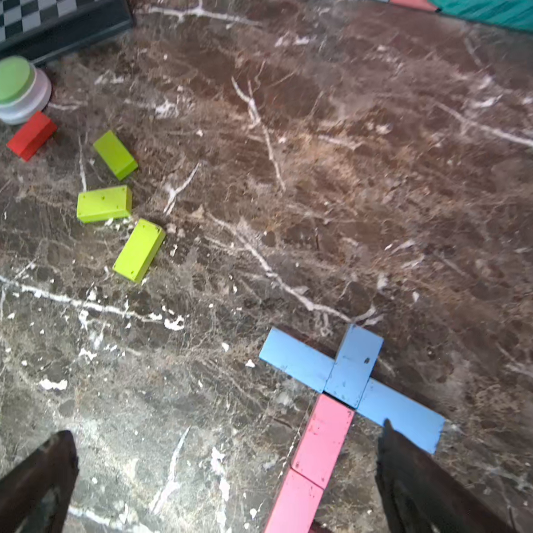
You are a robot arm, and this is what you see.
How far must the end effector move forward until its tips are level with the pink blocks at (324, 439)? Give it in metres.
I'd say 0.100 metres.
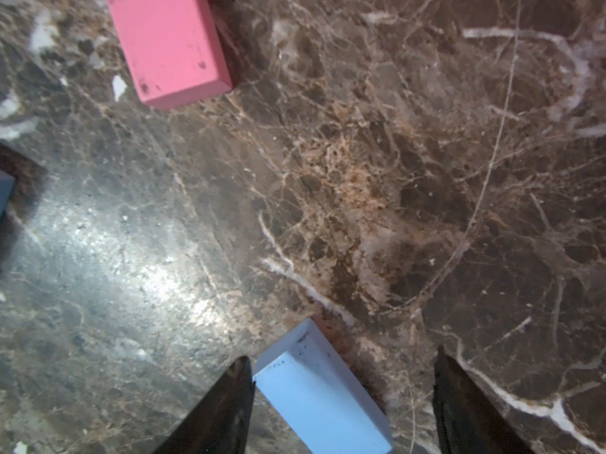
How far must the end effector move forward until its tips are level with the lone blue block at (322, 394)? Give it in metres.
I'd say 0.009 metres.
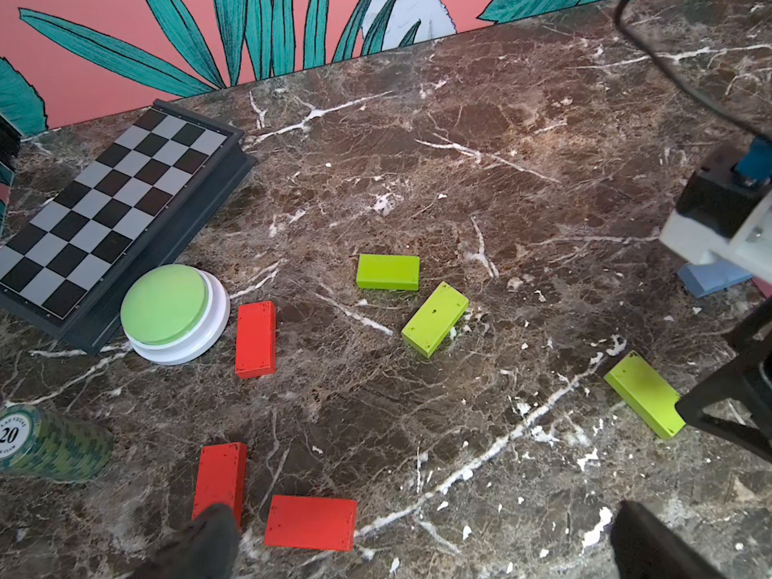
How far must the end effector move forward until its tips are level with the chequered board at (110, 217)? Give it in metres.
I'd say 0.304 metres.
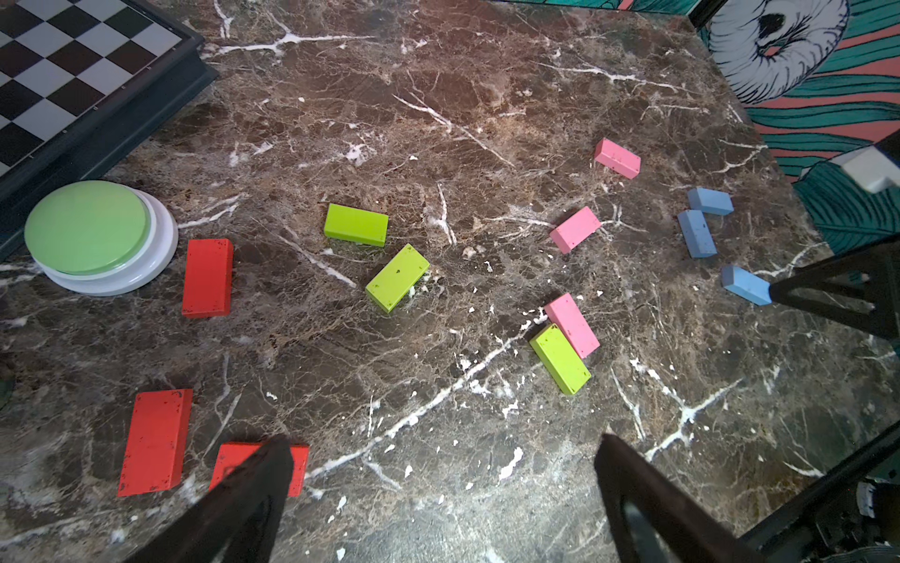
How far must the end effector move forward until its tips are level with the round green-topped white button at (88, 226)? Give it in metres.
I'd say 0.161 metres.
